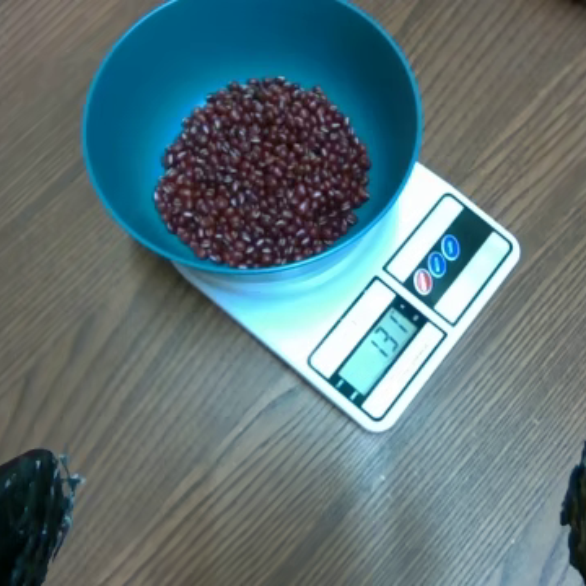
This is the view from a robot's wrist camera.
In the eye-in-hand camera, the up/down gap between the gripper's aim and the deep blue bowl located at (x=287, y=39) is 71 mm up.
With respect to the gripper tips, the lateral displacement of the flat white scale located at (x=272, y=318) is 30 mm left.
Along where the gripper points, the separation between its tips and the flat white scale located at (x=272, y=318) is 201 mm.
To be level with the deep blue bowl located at (x=287, y=39), the gripper must still advance 273 mm.
To line up with the deep blue bowl located at (x=287, y=39), the gripper must shift left.
